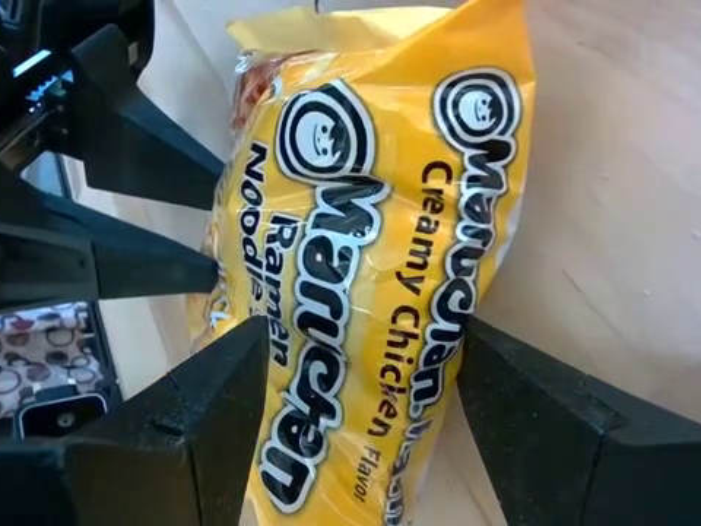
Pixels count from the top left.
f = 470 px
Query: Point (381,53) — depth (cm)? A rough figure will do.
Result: 10 centimetres
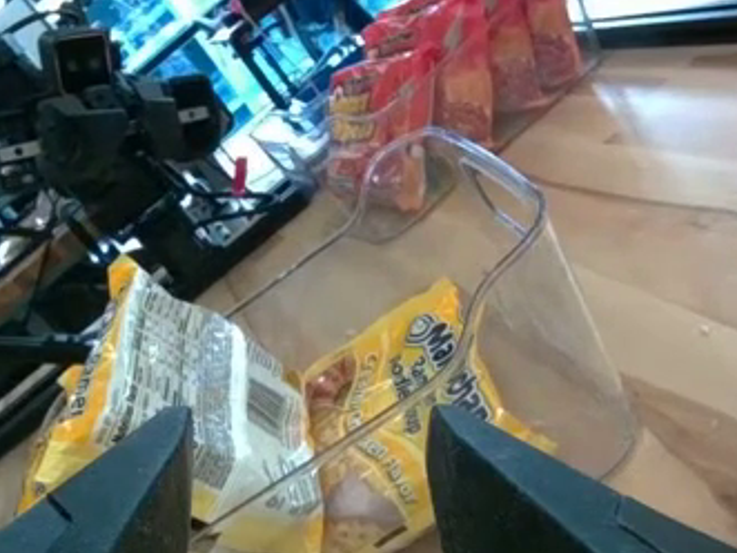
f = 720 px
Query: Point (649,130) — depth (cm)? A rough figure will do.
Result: 47 centimetres
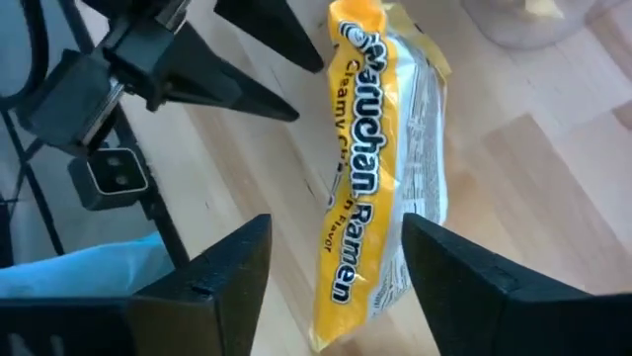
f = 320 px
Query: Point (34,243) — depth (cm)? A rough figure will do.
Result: 191 centimetres
